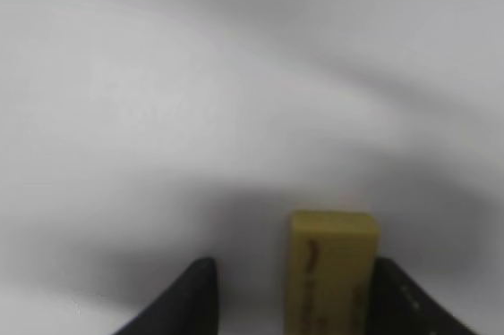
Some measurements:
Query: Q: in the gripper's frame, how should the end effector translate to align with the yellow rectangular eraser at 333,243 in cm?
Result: 1.0 right, then 2.3 up
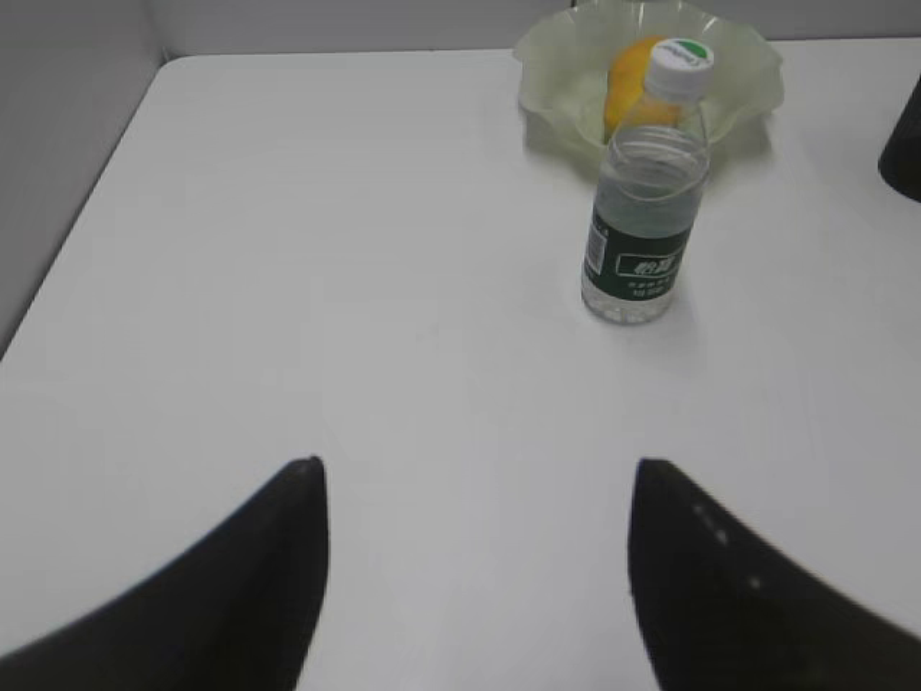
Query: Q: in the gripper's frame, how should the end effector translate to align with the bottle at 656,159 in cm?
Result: 9.6 right, then 2.2 up
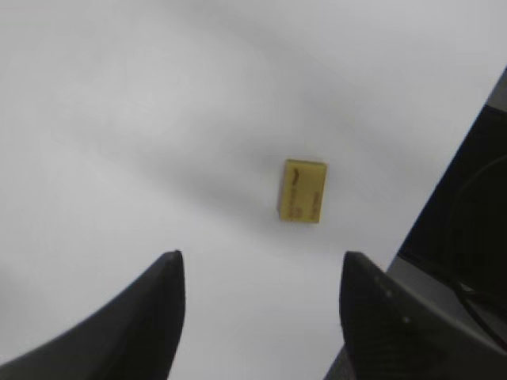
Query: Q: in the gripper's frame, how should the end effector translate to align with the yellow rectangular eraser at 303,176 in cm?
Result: 2.2 right, then 0.4 up
